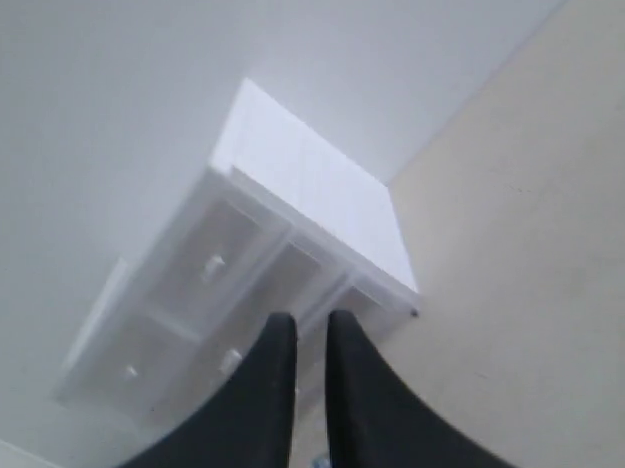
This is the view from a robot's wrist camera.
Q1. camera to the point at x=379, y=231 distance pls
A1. 55.0 cm

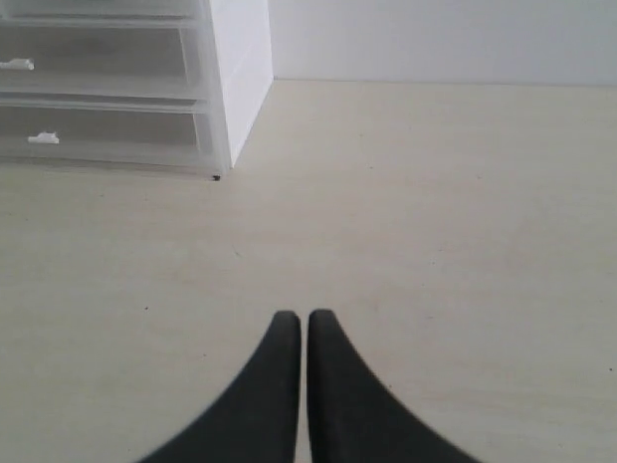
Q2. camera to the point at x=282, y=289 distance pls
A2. 36.4 cm

